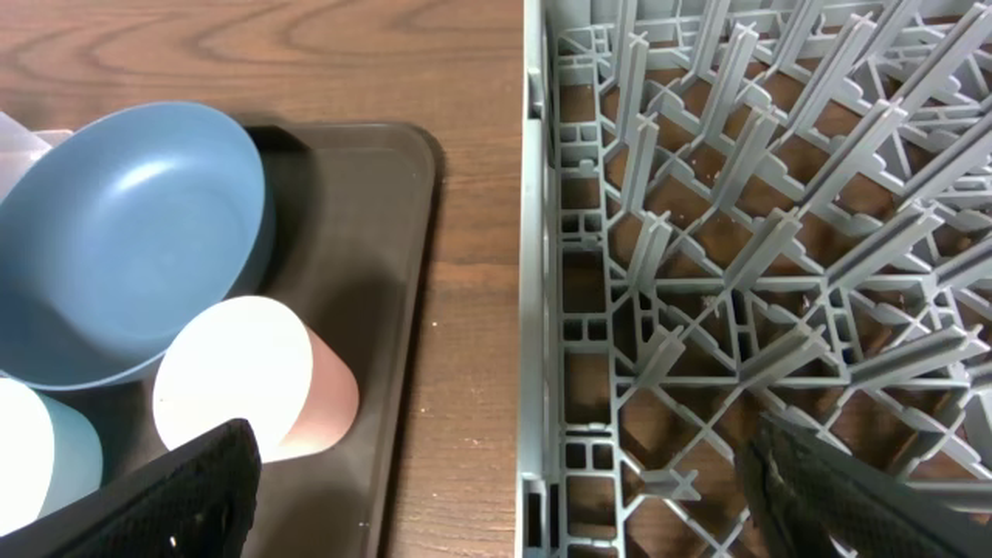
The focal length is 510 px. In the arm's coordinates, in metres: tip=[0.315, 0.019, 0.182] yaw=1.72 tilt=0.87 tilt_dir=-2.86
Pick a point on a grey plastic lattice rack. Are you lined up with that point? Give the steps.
Grey plastic lattice rack: pixel (808, 132)
Spot straight below the gripper: (531, 482)
Error right in the picture ≈ 0.172 m
Error up in the picture ≈ 0.205 m
Picture right, in the arm's axes = (cos(yaw), sin(yaw)) = (cos(1.72), sin(1.72)) = (-0.149, 0.989)
Picture up, in the arm's axes = (-sin(yaw), cos(yaw)) = (-0.989, -0.149)
Move = error right × picture right + error up × picture up = 0.172 × (-0.149, 0.989) + 0.205 × (-0.989, -0.149) = (-0.228, 0.140) m
Target = tip + move = (0.315, 0.019) + (-0.228, 0.140) = (0.087, 0.159) m
Distance to move = √((-0.228)² + 0.140²) = 0.268 m
Lined up (within 0.02 m)? 0.268 ≥ 0.02, so no
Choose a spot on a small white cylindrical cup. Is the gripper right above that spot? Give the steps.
Small white cylindrical cup: pixel (250, 369)
Spot straight below the gripper: (531, 482)
Error right in the picture ≈ -0.125 m
Error up in the picture ≈ 0.047 m
Picture right, in the arm's axes = (cos(yaw), sin(yaw)) = (cos(1.72), sin(1.72)) = (-0.149, 0.989)
Picture up, in the arm's axes = (-sin(yaw), cos(yaw)) = (-0.989, -0.149)
Move = error right × picture right + error up × picture up = -0.125 × (-0.149, 0.989) + 0.047 × (-0.989, -0.149) = (-0.028, -0.131) m
Target = tip + move = (0.315, 0.019) + (-0.028, -0.131) = (0.287, -0.112) m
Distance to move = √((-0.028)² + (-0.131)²) = 0.134 m
Lined up (within 0.02 m)? 0.134 ≥ 0.02, so no
